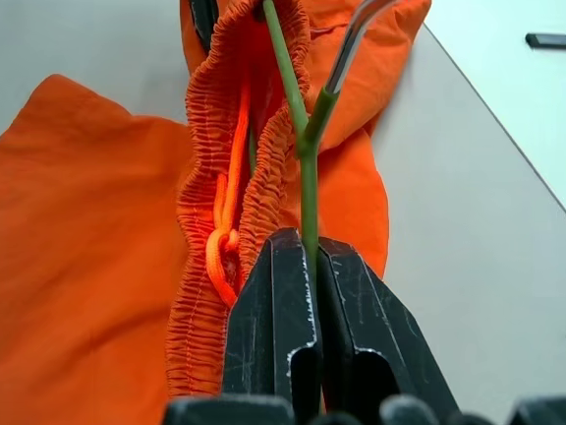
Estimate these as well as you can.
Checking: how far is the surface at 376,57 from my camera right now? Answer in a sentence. The range from the camera to the surface at 376,57 is 27.7 centimeters.
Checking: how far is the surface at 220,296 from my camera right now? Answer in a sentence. The range from the camera to the surface at 220,296 is 12.3 centimeters.
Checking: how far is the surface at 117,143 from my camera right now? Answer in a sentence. The range from the camera to the surface at 117,143 is 23.8 centimeters.
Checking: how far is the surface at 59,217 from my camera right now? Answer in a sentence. The range from the camera to the surface at 59,217 is 21.4 centimeters.
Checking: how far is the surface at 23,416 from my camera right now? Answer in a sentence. The range from the camera to the surface at 23,416 is 16.8 centimeters.
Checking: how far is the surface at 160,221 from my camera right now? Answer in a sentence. The range from the camera to the surface at 160,221 is 22.3 centimeters.
